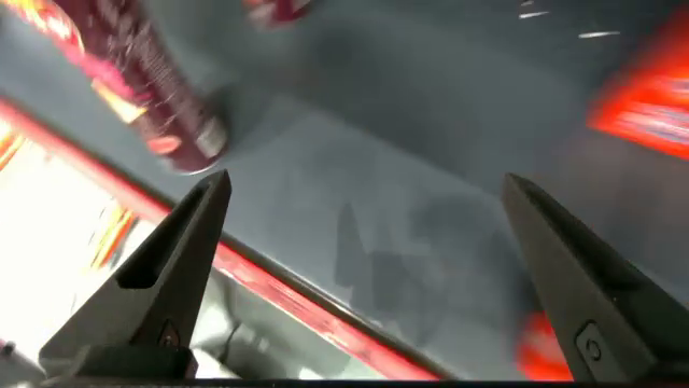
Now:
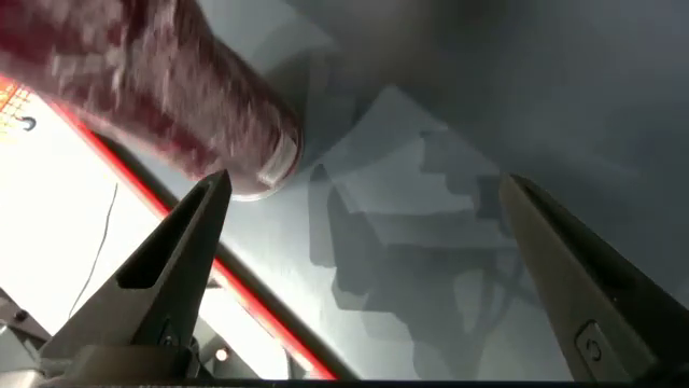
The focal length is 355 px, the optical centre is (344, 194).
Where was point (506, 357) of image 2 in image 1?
[386, 245]
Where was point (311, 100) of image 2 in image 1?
[236, 111]
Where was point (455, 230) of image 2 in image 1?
[341, 172]
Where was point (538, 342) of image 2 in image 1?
[405, 231]
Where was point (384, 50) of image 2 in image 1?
[280, 75]
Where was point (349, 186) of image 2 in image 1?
[267, 158]
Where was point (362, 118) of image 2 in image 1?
[271, 116]
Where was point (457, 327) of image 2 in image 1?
[350, 232]
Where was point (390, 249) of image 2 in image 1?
[299, 191]
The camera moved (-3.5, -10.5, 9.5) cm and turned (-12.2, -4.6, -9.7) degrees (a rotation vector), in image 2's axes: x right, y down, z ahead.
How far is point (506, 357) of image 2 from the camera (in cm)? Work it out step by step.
In image 1: (386, 245)
Lens distortion: small
Corrected for the turn = (386, 245) rotated by (12.2, 4.6, 9.7) degrees = (412, 178)
Shift in y = 178 - 357 = -179 px
Pixels from centre = 178 - 194 = -16 px
Depth = (focal length · move down - pixels from centre · move ahead) / shift = (355 · (-10.5) - (-16) · 9.5) / (-179) = (-3727.5 - (-152)) / (-179) = -3575.5 / (-179) = 20.0 cm
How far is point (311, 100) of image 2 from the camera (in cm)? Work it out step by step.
In image 1: (236, 111)
Lens distortion: small
Corrected for the turn = (236, 111) rotated by (12.2, 4.6, 9.7) degrees = (282, 12)
Shift in y = 12 - 100 = -88 px
Pixels from centre = 12 - 194 = -182 px
Depth = (focal length · move down - pixels from centre · move ahead) / shift = (355 · (-10.5) - (-182) · 9.5) / (-88) = (-3727.5 - (-1729)) / (-88) = -1998.5 / (-88) = 22.7 cm
